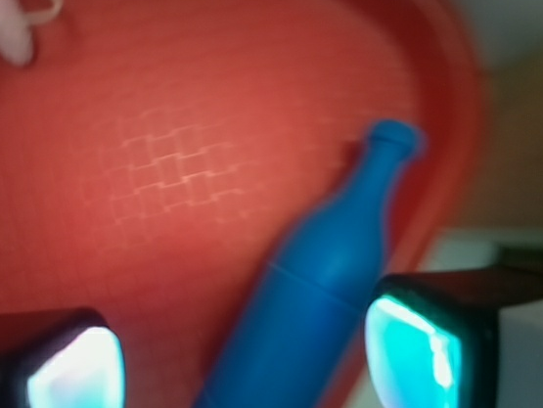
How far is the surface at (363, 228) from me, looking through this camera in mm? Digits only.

90

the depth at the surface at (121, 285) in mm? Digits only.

99

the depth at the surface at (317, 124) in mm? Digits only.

117

